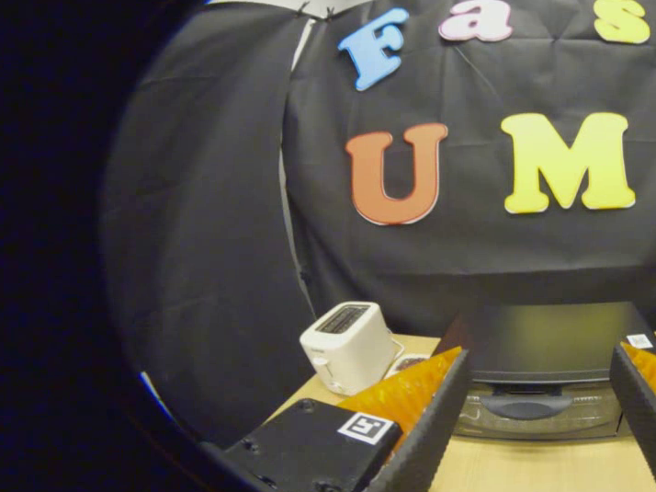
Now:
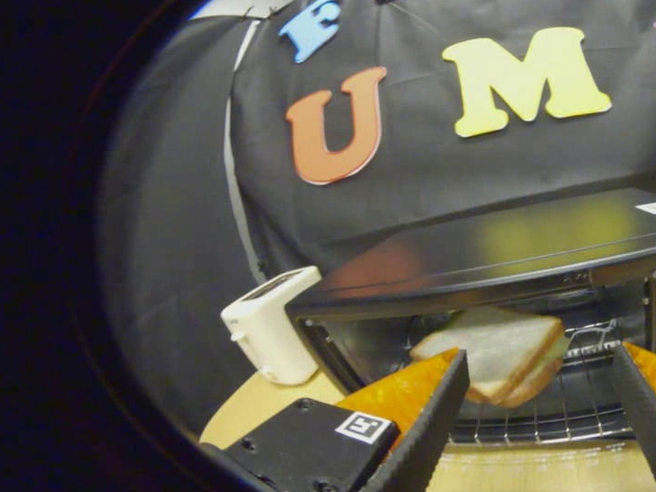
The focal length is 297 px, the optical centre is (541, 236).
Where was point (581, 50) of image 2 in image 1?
[622, 142]
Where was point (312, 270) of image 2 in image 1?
[375, 309]
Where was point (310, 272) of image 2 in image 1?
[374, 311]
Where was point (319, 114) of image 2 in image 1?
[379, 156]
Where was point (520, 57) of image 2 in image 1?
[568, 143]
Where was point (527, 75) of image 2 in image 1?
[572, 163]
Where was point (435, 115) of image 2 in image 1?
[488, 185]
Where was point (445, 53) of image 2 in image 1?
[503, 124]
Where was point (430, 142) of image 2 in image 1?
[481, 209]
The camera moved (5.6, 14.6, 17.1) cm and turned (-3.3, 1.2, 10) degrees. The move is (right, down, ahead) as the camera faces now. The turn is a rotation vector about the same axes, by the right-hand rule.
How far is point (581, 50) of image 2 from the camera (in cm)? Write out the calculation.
Match in image 1: (622, 142)
Lens distortion: too large to triangulate
Estimated depth ≈ 58.2 cm
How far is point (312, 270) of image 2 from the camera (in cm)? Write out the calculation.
Match in image 1: (375, 309)
Lens distortion: too large to triangulate
Estimated depth ≈ 39.6 cm
